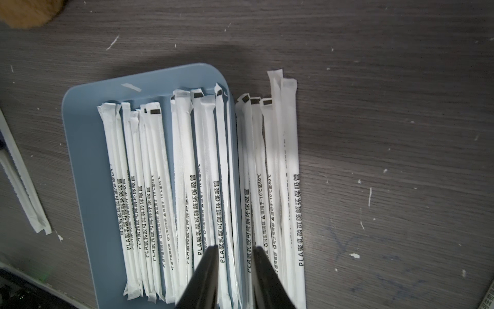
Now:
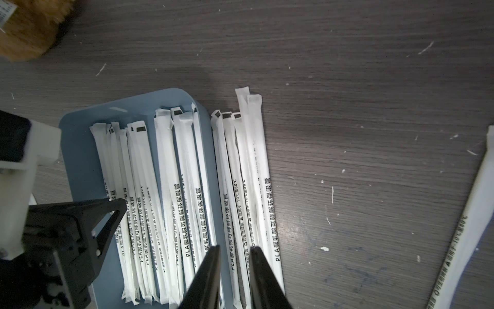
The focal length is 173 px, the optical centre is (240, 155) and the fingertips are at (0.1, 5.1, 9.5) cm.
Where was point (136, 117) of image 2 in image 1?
[151, 97]
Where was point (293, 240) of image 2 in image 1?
[319, 244]
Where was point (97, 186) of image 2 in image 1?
[103, 173]
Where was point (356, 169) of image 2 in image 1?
[401, 169]
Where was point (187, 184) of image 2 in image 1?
[204, 176]
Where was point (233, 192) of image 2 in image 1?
[257, 187]
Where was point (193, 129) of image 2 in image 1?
[215, 115]
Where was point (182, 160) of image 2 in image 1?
[200, 149]
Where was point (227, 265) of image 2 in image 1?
[243, 266]
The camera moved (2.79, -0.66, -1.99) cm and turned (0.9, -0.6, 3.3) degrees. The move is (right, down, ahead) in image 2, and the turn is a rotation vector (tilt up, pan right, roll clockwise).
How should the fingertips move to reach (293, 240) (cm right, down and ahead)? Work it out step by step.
In image 1: (319, 244)
Lens distortion: small
Without the rotation = (319, 244) rotated by (-0.9, 0.6, -3.3) degrees = (327, 243)
Parallax in x = 327 - 293 = 34 px
Pixels from centre = 327 - 240 = 87 px
Depth = (focal length · move right - pixels from centre · move ahead) / parallax = (173 · 2.79 - 87 · (-1.99)) / 34 = (482.67 - (-173.13)) / 34 = 655.8 / 34 = 19.3 cm
Right of the camera ≈ 5.9 cm
Down from the camera ≈ 8.8 cm
From the fingertips = (right, down, depth) - fingertips = (5.9, 8.8, 19.3) - (0.1, 5.1, 9.5) = (5.8, 3.7, 9.8) cm
Between the fingers? no
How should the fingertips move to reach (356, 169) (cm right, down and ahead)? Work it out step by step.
In image 1: (401, 169)
Lens distortion: small
Without the rotation = (401, 169) rotated by (-0.9, 0.6, -3.3) degrees = (405, 162)
Parallax in x = 405 - 356 = 49 px
Pixels from centre = 405 - 240 = 165 px
Depth = (focal length · move right - pixels from centre · move ahead) / parallax = (173 · 2.79 - 165 · (-1.99)) / 49 = (482.67 - (-328.35)) / 49 = 811.02 / 49 = 16.6 cm
Right of the camera = (x - centre x) · depth / focal length = (356 - 240) · 16.6 / 173 = 11.1 cm
Down from the camera = (y - centre y) · depth / focal length = (169 - 155) · 16.6 / 173 = 1.3 cm
From the fingertips = (right, down, depth) - fingertips = (11.1, 1.3, 16.6) - (0.1, 5.1, 9.5) = (11.0, -3.8, 7.1) cm
Between the fingers? no
